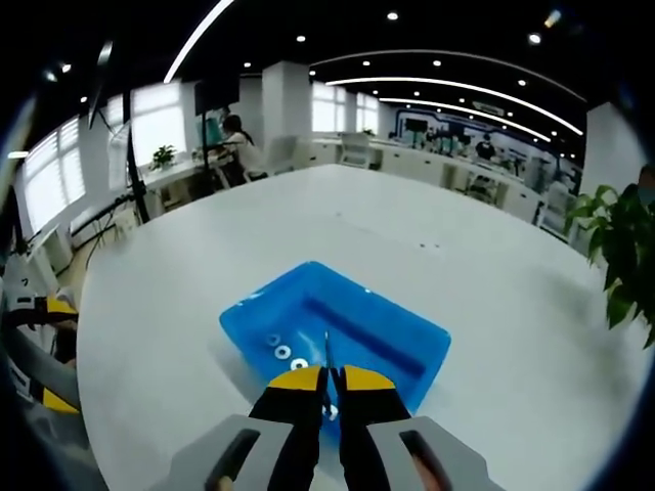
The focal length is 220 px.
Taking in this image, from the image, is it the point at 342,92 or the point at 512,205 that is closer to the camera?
the point at 512,205

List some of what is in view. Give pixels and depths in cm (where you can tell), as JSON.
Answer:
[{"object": "blue container", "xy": [394, 343], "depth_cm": 19.2}, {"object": "white table", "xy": [206, 247], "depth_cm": 36.5}, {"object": "tweezers", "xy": [328, 353]}]

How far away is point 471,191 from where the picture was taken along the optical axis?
11.143ft

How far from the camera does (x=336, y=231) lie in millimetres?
412

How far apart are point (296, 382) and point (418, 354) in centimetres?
13.9

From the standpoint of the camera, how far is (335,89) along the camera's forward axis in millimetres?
4356

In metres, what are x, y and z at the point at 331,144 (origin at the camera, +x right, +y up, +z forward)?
(0.019, 1.732, 2.848)

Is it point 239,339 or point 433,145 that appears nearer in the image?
point 239,339

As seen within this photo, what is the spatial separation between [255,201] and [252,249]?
0.268 meters

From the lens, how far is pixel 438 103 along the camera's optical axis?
387.8 cm

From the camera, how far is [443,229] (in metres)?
0.442

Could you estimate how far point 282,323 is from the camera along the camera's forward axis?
225 mm

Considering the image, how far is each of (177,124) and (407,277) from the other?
4734 mm

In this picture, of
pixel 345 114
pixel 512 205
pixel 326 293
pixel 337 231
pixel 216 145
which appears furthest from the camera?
pixel 345 114

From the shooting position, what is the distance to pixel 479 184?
320.8 centimetres

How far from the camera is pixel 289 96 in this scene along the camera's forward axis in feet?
10.493

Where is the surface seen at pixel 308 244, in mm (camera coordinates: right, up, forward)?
(-36, 30, 371)

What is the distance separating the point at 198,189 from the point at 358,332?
2.648 m
